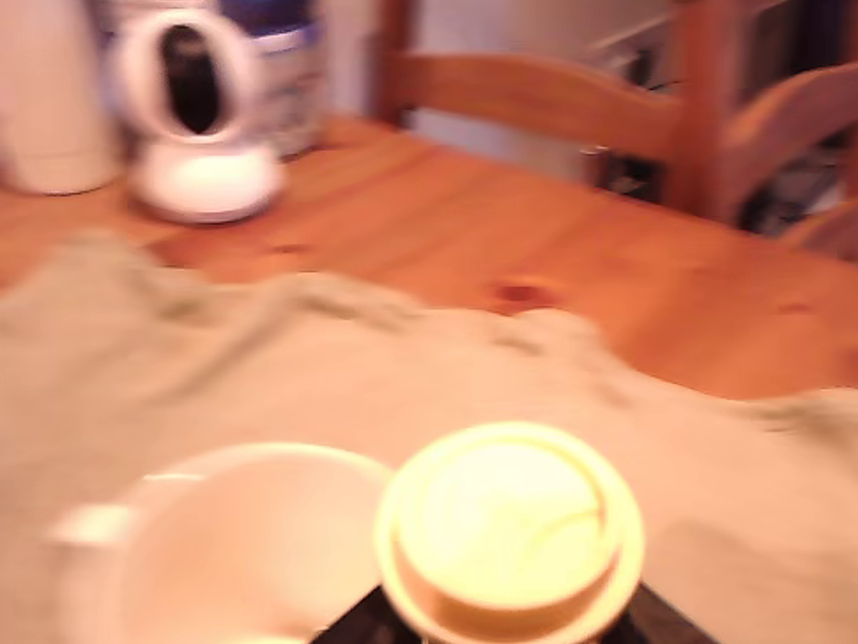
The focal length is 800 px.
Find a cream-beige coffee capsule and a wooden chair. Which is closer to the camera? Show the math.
Cream-beige coffee capsule: at (506, 538), depth ≈ 10.6 cm
Wooden chair: at (644, 98), depth ≈ 64.7 cm
Comparison: 10.6 < 64.7
Answer: cream-beige coffee capsule
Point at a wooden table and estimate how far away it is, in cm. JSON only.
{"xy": [609, 259], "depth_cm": 48.6}
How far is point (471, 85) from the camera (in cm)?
71.8
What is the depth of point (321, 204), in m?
0.532
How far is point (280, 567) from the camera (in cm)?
23.4
